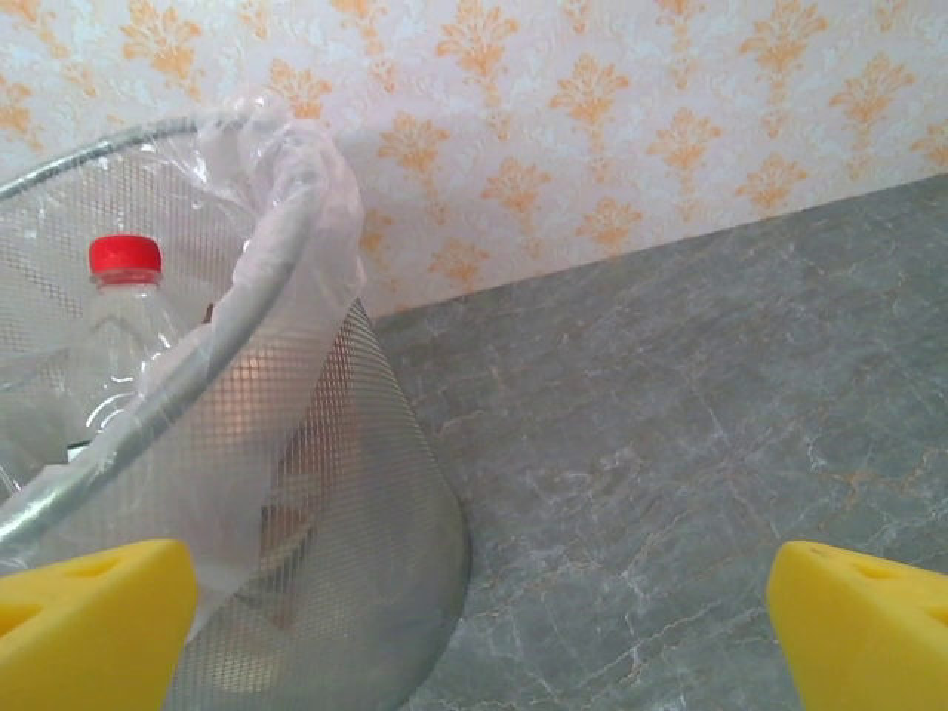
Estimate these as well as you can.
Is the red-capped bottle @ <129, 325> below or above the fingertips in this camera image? The red-capped bottle @ <129, 325> appears above the fingertips in the camera image.
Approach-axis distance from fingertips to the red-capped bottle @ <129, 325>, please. About 19.1cm along the axis.
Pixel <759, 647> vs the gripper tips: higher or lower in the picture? Pixel <759, 647> is lower in the picture.
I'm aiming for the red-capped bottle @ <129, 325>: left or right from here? Looks like left.
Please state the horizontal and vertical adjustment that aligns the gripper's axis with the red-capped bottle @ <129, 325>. Go 17.3cm to the left and 4.0cm down.
